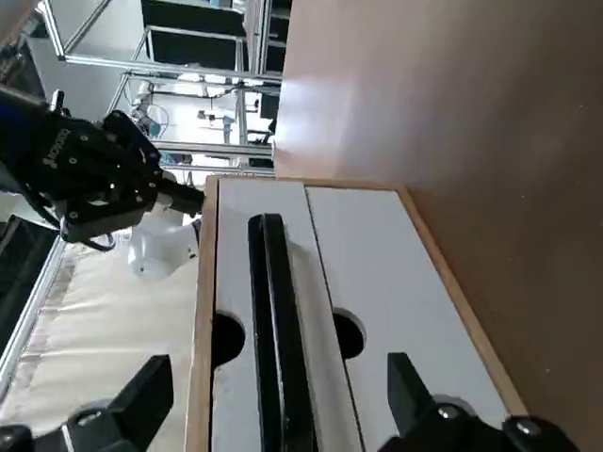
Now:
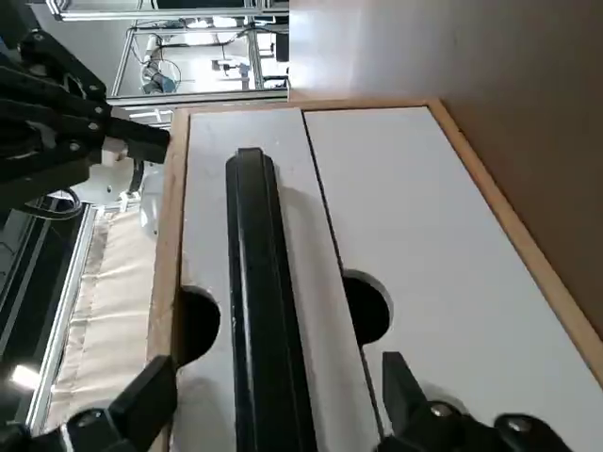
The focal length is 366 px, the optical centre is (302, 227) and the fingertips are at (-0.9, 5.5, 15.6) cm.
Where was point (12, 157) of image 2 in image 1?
[95, 203]
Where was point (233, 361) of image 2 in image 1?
[255, 363]
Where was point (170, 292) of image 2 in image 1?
[209, 312]
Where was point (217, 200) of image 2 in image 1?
[241, 247]
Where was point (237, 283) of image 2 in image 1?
[262, 309]
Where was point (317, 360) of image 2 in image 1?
[312, 367]
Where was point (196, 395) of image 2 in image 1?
[230, 385]
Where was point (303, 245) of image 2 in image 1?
[304, 286]
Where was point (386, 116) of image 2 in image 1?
[366, 196]
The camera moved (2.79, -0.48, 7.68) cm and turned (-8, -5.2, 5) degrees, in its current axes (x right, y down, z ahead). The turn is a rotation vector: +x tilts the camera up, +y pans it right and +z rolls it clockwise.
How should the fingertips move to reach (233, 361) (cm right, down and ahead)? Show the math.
In image 1: (255, 363)
Lens distortion: small
Corrected for the turn = (255, 363) rotated by (8, 5.2, -5) degrees = (299, 309)
Shift in x = 299 - 233 = 66 px
Pixels from centre = 299 - 302 = -3 px
Depth = (focal length * move right - pixels from centre * move ahead) / shift = (366 * 2.79 - (-3) * 7.68) / 66 = (1021.14 - (-23.04)) / 66 = 1044.18 / 66 = 15.8 cm
Right of the camera = (x - centre x) * depth / focal length = (233 - 302) * 15.8 / 366 = -3.0 cm
Down from the camera = (y - centre y) * depth / focal length = (361 - 227) * 15.8 / 366 = 5.8 cm
From the fingertips = (right, down, depth) - fingertips = (-3.0, 5.8, 15.8) - (-0.9, 5.5, 15.6) = (-2.1, 0.3, 0.2) cm
Would closing now pinch that exact spot? maybe
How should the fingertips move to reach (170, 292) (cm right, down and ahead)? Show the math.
In image 1: (209, 312)
Lens distortion: small
Corrected for the turn = (209, 312) rotated by (8, 5.2, -5) degrees = (251, 265)
Shift in x = 251 - 170 = 81 px
Pixels from centre = 251 - 302 = -51 px
Depth = (focal length * move right - pixels from centre * move ahead) / shift = (366 * 2.79 - (-51) * 7.68) / 81 = (1021.14 - (-391.68)) / 81 = 1412.82 / 81 = 17.4 cm
Right of the camera = (x - centre x) * depth / focal length = (170 - 302) * 17.4 / 366 = -6.3 cm
Down from the camera = (y - centre y) * depth / focal length = (292 - 227) * 17.4 / 366 = 3.1 cm
From the fingertips = (right, down, depth) - fingertips = (-6.3, 3.1, 17.4) - (-0.9, 5.5, 15.6) = (-5.4, -2.4, 1.8) cm
Would closing now pinch that exact spot? no
